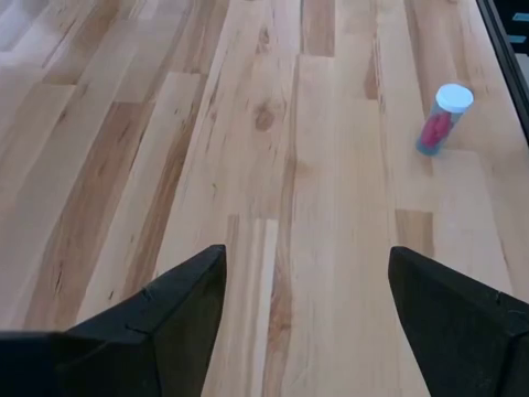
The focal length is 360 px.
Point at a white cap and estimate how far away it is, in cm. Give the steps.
Pixel: (454, 97)
Opposite edges: (439, 90), (468, 105)
Apparent span = sqrt((468 - 439)^2 + (105 - 90)^2) = 33 px
Physical span ≈ 2.5 cm
Distance = focal length * physical span / apparent span = 360 * 2.5 / 33 = 27.3 cm
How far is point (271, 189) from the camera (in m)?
0.30
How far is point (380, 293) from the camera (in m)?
0.26
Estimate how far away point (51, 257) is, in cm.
26.8
